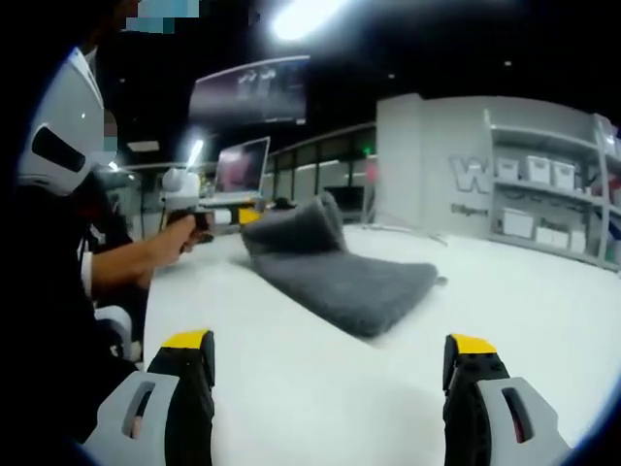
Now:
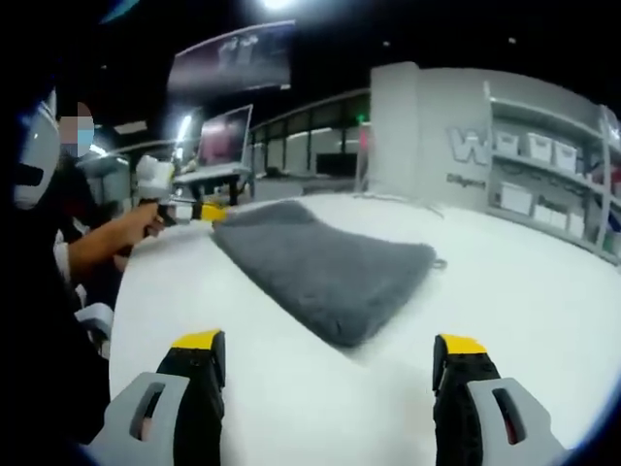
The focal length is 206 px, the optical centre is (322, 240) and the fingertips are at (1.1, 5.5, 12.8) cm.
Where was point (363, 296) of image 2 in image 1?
[377, 301]
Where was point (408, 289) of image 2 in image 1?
[414, 300]
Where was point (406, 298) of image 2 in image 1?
[412, 305]
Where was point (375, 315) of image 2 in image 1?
[388, 314]
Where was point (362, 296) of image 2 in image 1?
[376, 301]
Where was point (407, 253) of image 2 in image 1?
[411, 271]
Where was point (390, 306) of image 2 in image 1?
[399, 309]
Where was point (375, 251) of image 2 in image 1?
[384, 268]
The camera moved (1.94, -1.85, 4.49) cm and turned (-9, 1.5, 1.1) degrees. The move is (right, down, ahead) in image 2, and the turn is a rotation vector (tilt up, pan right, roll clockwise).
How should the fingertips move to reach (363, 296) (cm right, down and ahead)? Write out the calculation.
In image 1: (377, 301)
Lens distortion: small
Corrected for the turn = (377, 301) rotated by (9, -1.5, -1.1) degrees = (370, 266)
Parallax in y = 266 - 296 = -30 px
Pixels from centre = 266 - 240 = 26 px
Depth = (focal length * move down - pixels from centre * move ahead) / parallax = (206 * (-1.85) - 26 * 4.49) / (-30) = (-381.1 - 116.74) / (-30) = -497.84 / (-30) = 16.6 cm
Right of the camera: about 3.4 cm
Down from the camera: about 4.7 cm
Offset = (right, down, depth) - fingertips = (3.4, 4.7, 16.6) - (1.1, 5.5, 12.8) = (2.3, -0.8, 3.8) cm
Between the fingers? no
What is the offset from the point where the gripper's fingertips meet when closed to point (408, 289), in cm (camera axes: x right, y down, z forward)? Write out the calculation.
In image 1: (414, 300)
Lens distortion: too large to triangulate
Depth by eye: about 18.6 cm
Right of the camera: about 8.5 cm
Down from the camera: about 4.9 cm
Offset = (right, down, depth) - fingertips = (8.5, 4.9, 18.6) - (1.1, 5.5, 12.8) = (7.4, -0.6, 5.8) cm
Between the fingers? no
